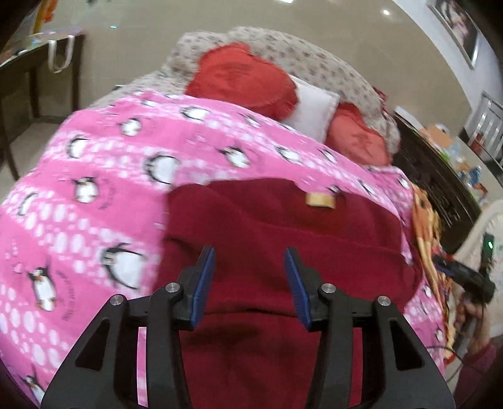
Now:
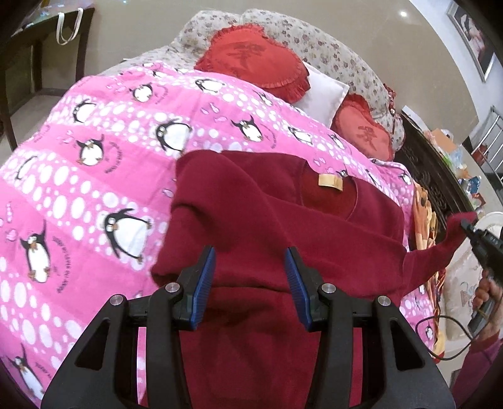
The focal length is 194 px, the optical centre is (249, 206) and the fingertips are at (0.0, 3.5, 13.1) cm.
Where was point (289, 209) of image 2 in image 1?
[279, 233]
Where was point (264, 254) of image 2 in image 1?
[256, 279]
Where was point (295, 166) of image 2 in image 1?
[282, 189]
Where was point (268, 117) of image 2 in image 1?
[255, 140]
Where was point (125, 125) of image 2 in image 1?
[115, 161]
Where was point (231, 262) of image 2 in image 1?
[224, 289]
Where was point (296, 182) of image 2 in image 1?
[285, 206]
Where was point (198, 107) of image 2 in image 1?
[184, 137]
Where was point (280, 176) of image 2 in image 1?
[268, 201]
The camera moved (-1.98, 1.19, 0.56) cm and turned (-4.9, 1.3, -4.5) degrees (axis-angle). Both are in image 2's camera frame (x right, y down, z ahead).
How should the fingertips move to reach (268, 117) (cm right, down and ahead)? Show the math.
Same point in image 1: (255, 140)
Lens distortion: too large to triangulate
Estimated depth ≈ 30.8 cm
Right of the camera ≈ 3.4 cm
Down from the camera ≈ -15.1 cm
From the fingertips = (right, down, depth) - fingertips = (3.4, -15.1, 30.8) - (0.0, 3.5, 13.1) = (3.4, -18.6, 17.7) cm
Between the fingers? no
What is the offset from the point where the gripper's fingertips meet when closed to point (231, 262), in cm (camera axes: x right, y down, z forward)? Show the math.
Same point in image 1: (224, 289)
Lens distortion: too large to triangulate
Estimated depth ≈ 16.2 cm
Right of the camera = (x - centre x) · depth / focal length = (231 - 249) · 16.2 / 194 = -1.5 cm
Down from the camera = (y - centre y) · depth / focal length = (262 - 206) · 16.2 / 194 = 4.7 cm
From the fingertips = (right, down, depth) - fingertips = (-1.5, 4.7, 16.2) - (0.0, 3.5, 13.1) = (-1.5, 1.2, 3.1) cm
Between the fingers? no
